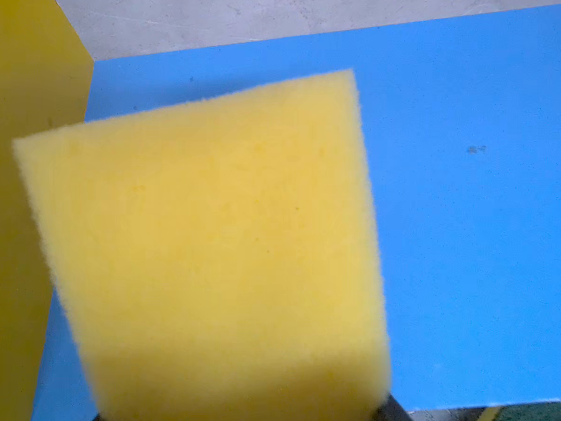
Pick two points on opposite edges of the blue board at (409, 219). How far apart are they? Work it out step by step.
Actual size ≈ 19.9 cm
Opposite edges: (392, 26), (426, 409)
Apparent size = sqrt((426 - 392)^2 + (409 - 26)^2) = 385 px
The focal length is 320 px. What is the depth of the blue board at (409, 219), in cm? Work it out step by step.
Depth = focal length * actual size / apparent size = 320 * 19.9 / 385 = 16.5 cm
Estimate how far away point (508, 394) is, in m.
0.12
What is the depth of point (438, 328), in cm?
13.4
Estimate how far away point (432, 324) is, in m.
0.14
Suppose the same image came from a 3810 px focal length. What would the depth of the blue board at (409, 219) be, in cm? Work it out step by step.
Depth = focal length * actual size / apparent size = 3810 * 19.9 / 385 = 196.9 cm
